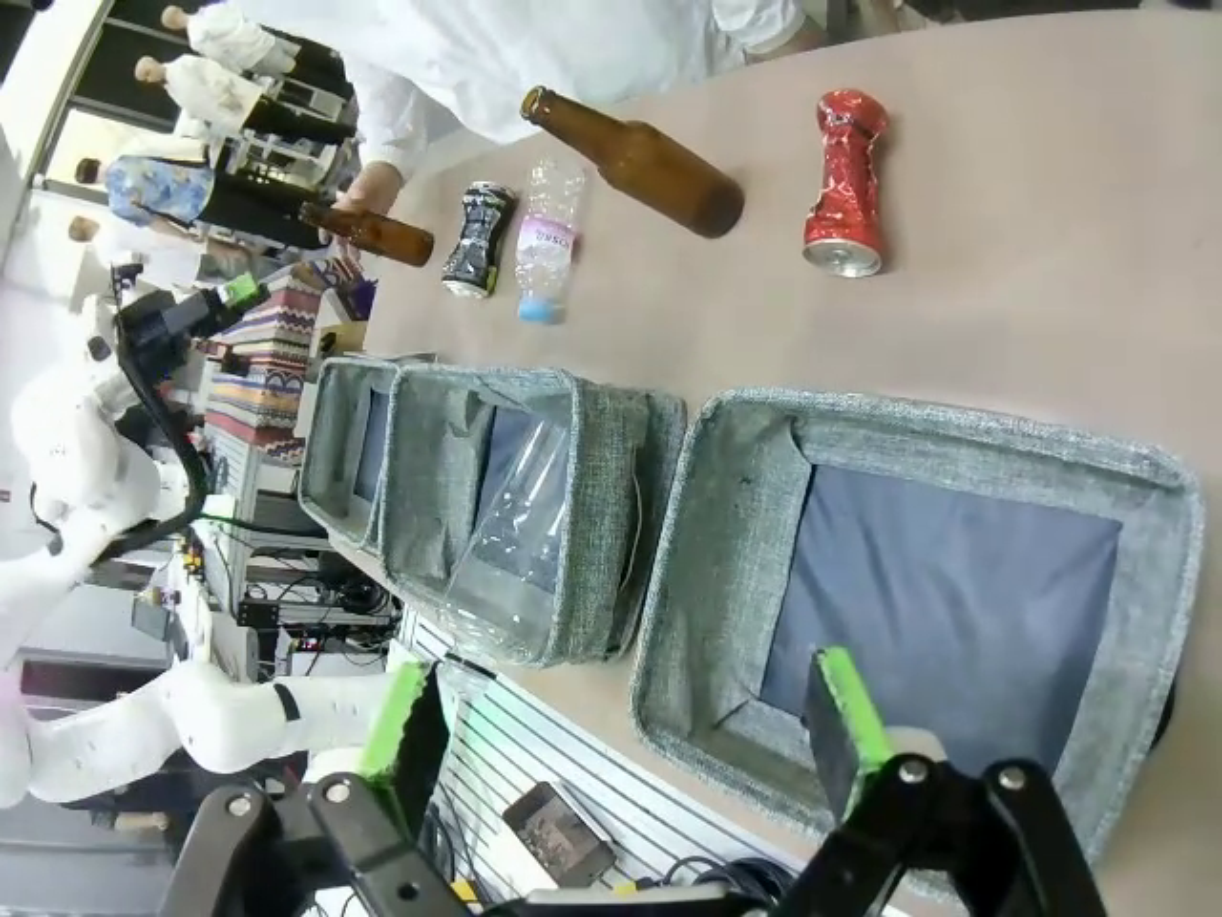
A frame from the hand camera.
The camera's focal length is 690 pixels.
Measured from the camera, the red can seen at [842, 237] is 395 mm away.
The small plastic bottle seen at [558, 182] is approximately 53 mm in width.
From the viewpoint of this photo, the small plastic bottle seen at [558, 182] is 685 mm away.
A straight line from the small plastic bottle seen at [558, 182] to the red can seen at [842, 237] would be 387 mm long.
